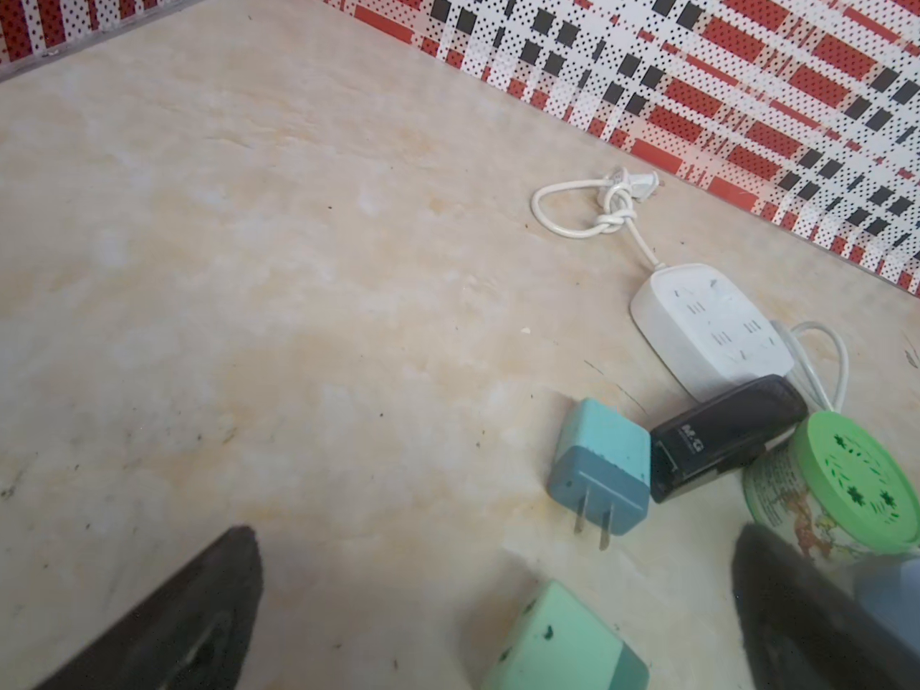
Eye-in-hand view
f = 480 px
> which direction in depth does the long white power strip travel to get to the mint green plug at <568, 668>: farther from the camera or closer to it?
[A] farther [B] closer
B
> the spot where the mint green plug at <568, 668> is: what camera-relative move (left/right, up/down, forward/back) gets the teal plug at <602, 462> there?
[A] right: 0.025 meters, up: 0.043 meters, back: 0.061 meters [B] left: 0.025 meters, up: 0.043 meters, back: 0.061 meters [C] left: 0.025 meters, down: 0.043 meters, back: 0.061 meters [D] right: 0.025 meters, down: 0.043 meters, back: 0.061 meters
C
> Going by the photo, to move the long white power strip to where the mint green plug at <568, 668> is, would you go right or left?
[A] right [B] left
B
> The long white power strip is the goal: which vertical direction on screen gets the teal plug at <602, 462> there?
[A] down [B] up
B
